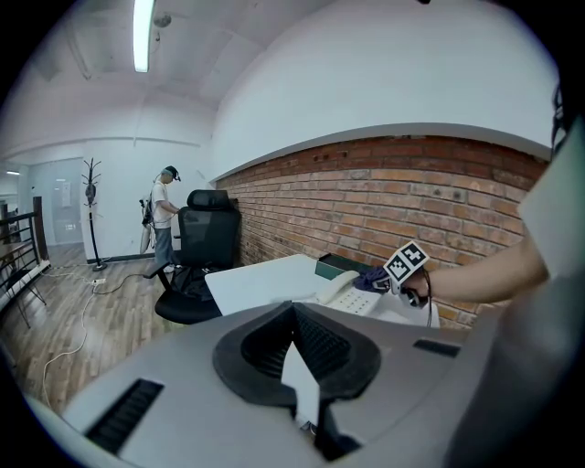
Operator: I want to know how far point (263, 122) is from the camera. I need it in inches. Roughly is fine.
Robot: The camera is 37 in from point (263, 122).
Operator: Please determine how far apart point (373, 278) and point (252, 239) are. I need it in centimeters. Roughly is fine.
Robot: I'd say 125 cm.
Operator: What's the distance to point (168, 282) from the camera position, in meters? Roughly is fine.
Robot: I'd say 0.79 m.
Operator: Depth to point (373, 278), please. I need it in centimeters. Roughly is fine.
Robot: Around 40 cm.
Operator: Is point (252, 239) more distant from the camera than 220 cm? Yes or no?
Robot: No
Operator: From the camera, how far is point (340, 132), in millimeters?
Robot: Point (340, 132) sits about 535 mm away.
